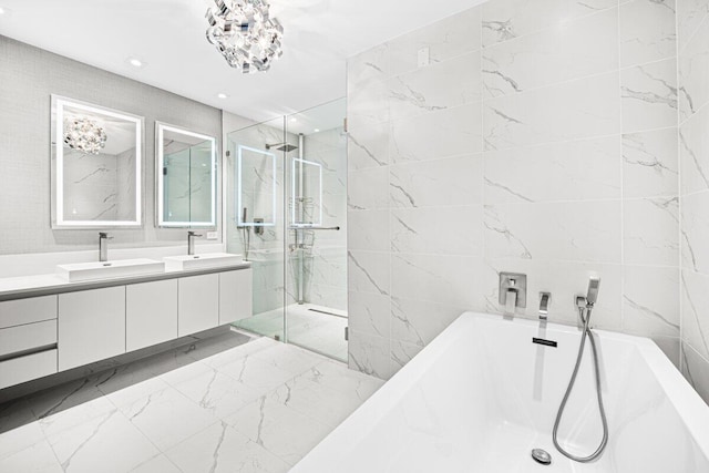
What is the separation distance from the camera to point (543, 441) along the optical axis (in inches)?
57.3

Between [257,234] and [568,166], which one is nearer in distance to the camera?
[568,166]

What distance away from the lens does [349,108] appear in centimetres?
244

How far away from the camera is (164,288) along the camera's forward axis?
8.33 ft

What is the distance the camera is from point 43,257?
2.33 meters

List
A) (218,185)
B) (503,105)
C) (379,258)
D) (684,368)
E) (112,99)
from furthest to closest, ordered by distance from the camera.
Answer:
(218,185) → (112,99) → (379,258) → (503,105) → (684,368)

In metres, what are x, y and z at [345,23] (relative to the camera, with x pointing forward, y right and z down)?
(2.05, -0.06, -1.39)

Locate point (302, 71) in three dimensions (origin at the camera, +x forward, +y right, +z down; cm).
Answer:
(264, -43, -139)

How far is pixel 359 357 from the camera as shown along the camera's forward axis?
2432 mm

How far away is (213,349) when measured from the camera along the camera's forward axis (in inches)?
117

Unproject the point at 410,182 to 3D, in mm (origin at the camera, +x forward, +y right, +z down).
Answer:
(2131, 380, -369)

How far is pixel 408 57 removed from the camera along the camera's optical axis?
84.4 inches

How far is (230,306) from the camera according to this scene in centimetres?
306

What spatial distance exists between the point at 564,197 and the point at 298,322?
2.44 meters

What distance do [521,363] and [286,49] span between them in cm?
256

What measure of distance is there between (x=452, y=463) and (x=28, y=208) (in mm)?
3094

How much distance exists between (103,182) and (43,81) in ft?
2.59

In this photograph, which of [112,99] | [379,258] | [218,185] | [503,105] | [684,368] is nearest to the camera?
[684,368]

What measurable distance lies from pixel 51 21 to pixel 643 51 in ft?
11.1

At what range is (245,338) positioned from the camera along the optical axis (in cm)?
326

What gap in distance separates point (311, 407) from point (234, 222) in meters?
2.26

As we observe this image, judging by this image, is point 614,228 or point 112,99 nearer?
point 614,228

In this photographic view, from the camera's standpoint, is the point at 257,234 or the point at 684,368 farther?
the point at 257,234
